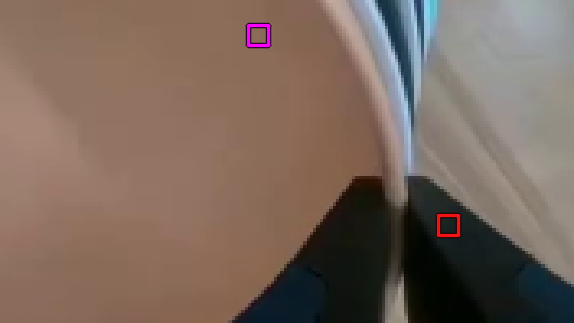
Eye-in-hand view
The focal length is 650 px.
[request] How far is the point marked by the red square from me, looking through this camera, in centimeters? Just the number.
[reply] 8.6
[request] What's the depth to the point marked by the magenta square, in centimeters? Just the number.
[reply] 11.2
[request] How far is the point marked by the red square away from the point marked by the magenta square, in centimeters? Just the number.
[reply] 4.8
